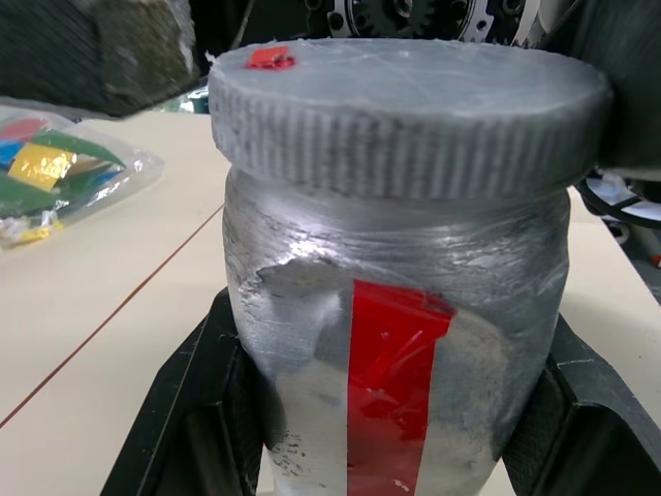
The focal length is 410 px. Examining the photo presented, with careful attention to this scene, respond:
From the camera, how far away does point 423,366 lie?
5.5 centimetres

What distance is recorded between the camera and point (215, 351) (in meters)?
0.06

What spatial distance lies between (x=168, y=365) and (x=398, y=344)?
0.04 meters

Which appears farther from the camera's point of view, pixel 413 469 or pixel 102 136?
pixel 102 136

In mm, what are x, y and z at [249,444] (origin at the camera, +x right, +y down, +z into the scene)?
(-13, 32, 66)

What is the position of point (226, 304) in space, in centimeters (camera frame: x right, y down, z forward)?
(-1.8, 1.0, 7.3)

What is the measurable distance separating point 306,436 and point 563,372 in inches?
1.59

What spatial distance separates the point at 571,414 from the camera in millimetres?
56

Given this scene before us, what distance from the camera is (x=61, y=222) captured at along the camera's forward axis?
31.2cm

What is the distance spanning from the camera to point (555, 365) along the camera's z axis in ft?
0.20

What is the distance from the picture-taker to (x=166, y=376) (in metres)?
0.06

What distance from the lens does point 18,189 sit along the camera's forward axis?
0.31 m

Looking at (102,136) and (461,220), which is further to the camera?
(102,136)

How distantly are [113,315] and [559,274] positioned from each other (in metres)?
0.25

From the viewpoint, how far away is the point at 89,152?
1.173 feet

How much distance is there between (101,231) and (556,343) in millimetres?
351

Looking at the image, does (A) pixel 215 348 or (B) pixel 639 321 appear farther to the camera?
(B) pixel 639 321

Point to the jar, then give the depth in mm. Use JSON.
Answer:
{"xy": [397, 341], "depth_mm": 54}
